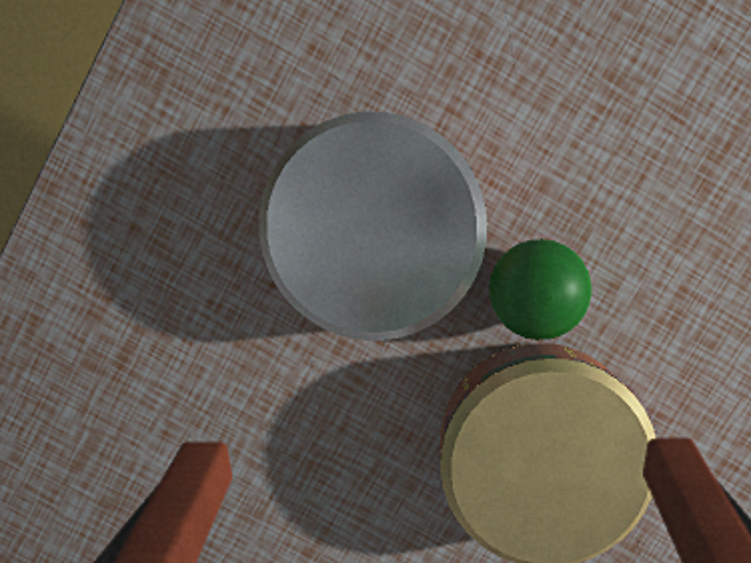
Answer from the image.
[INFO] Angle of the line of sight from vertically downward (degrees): 9°
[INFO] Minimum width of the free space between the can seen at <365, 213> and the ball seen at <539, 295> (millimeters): 6 millimetres
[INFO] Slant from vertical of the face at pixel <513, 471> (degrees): 90°
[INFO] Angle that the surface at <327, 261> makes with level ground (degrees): 0°
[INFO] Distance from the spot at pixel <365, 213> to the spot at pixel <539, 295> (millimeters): 70 millimetres
